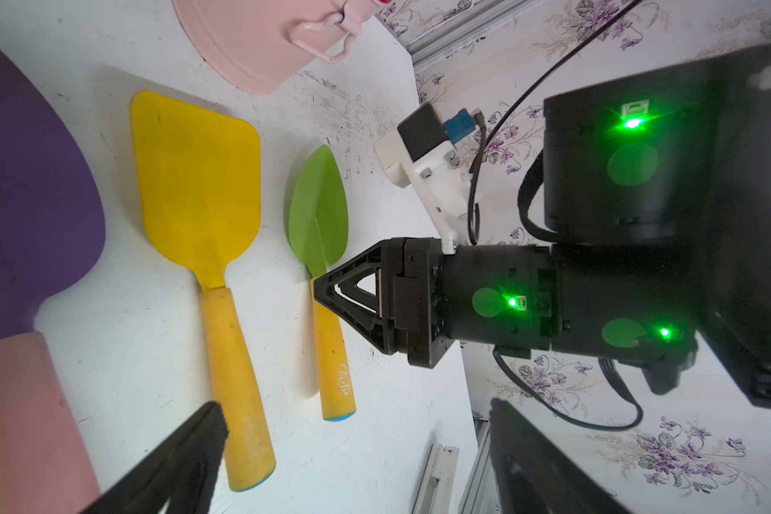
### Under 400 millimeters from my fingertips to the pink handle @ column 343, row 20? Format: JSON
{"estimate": true}

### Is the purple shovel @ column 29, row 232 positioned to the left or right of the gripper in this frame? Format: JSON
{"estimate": "left"}

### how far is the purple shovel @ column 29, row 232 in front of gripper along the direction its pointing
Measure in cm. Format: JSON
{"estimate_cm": 4.7}

